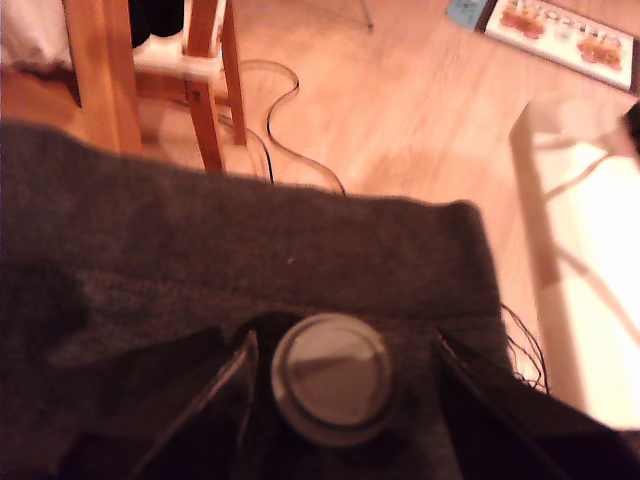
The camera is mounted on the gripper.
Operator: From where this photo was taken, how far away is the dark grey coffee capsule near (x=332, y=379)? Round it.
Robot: It's roughly 12 cm from the lens.
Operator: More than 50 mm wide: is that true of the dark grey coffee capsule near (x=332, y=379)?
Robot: no
